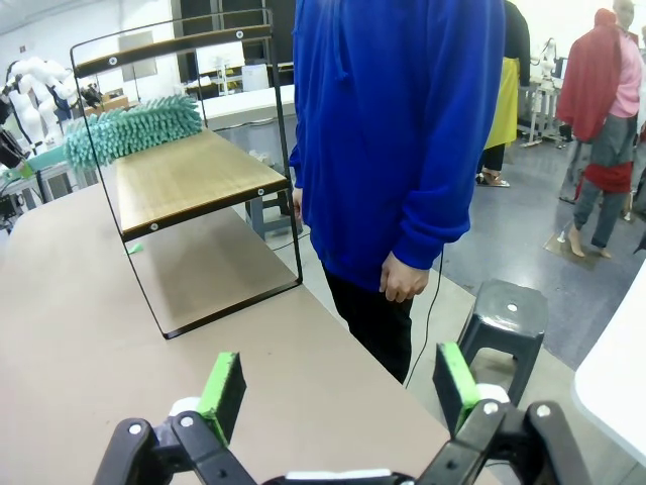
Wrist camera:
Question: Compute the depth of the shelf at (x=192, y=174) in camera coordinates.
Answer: 47.3 centimetres

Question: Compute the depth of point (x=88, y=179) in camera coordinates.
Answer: 208.2 centimetres

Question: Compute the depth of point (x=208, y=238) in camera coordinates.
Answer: 64.4 centimetres

